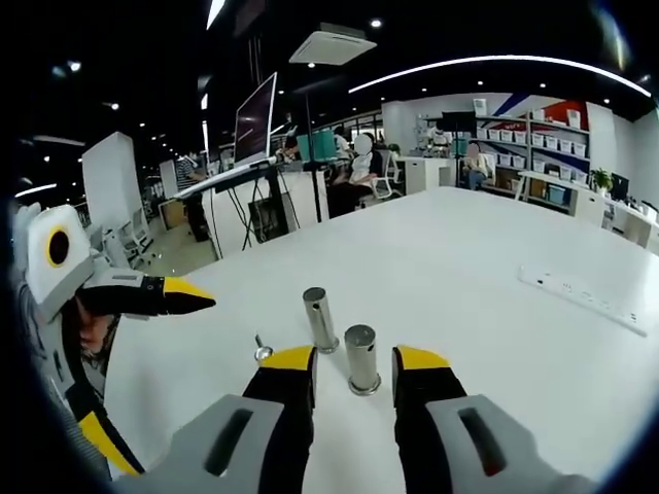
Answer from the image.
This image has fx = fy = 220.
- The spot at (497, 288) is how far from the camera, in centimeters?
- The estimated depth of the spot at (497, 288) from the camera is 23.4 centimeters.
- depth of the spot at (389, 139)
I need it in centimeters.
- In camera coordinates, the spot at (389, 139) has a depth of 522.9 centimeters.
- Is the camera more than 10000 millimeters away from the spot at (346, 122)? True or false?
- false
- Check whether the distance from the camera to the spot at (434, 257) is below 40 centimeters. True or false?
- true
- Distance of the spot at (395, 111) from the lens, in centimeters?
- The camera sees the spot at (395, 111) at a depth of 491.6 centimeters.
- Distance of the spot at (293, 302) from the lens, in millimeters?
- The spot at (293, 302) sits 266 millimeters from the camera.
